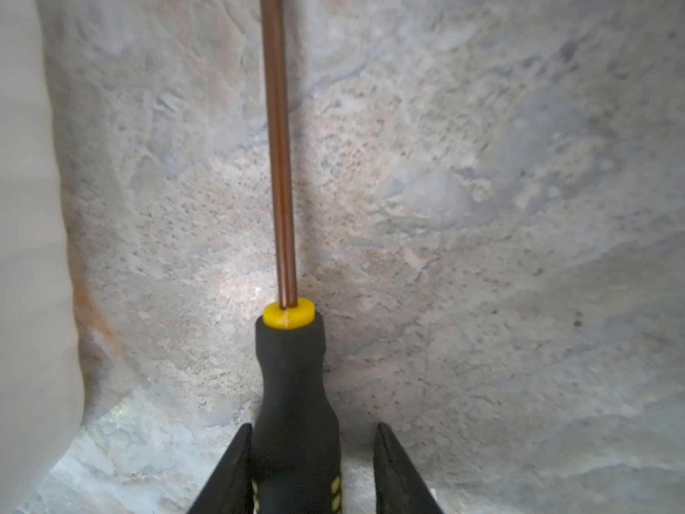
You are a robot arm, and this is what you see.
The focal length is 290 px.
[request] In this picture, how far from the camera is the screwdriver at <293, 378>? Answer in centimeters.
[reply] 7.4 centimeters
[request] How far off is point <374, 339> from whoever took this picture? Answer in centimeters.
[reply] 8.7 centimeters
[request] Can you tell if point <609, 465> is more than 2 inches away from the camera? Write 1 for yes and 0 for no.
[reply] 1
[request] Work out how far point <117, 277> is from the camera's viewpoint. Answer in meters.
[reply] 0.086 meters
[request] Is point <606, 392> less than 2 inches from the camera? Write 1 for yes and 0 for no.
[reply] 0
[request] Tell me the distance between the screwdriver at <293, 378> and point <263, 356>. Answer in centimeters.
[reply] 1.0 centimeters
